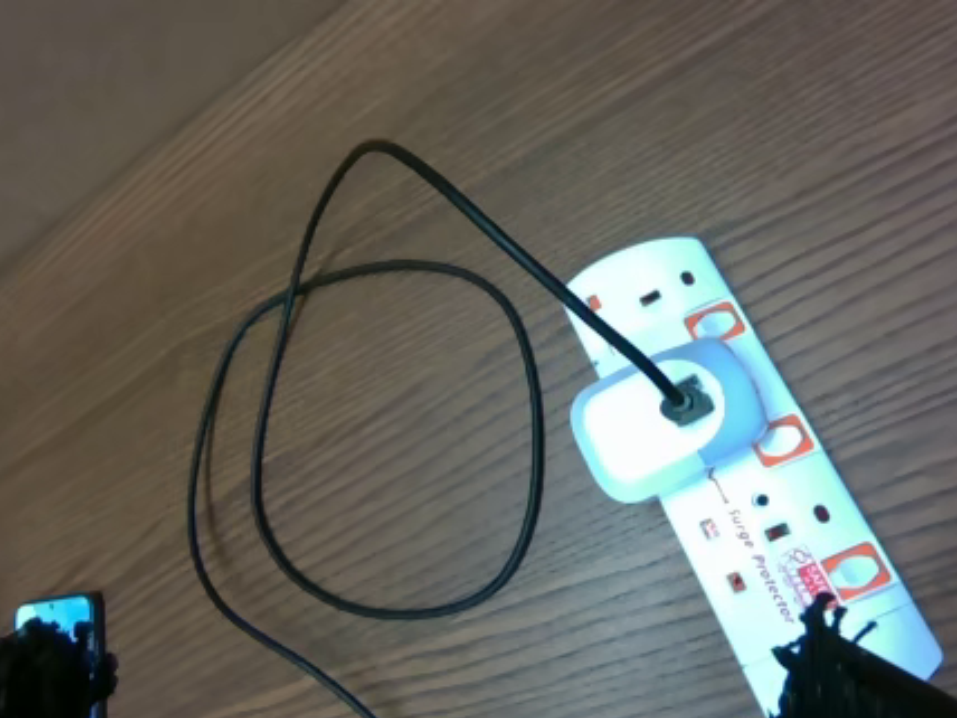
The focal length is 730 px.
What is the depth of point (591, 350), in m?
0.323
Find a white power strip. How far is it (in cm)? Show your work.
Pixel: (783, 546)
Endpoints: (671, 521), (817, 439)
Apparent span = √((817 − 671)² + (521 − 439)²) = 167 px
Actual span ≈ 6.5 cm
Distance from the camera = focal length × actual span ÷ apparent span = 730 × 6.5 ÷ 167 = 28.4 cm
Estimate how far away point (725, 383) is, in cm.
26.5
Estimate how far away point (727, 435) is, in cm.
26.3
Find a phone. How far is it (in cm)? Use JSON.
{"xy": [81, 607], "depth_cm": 45.8}
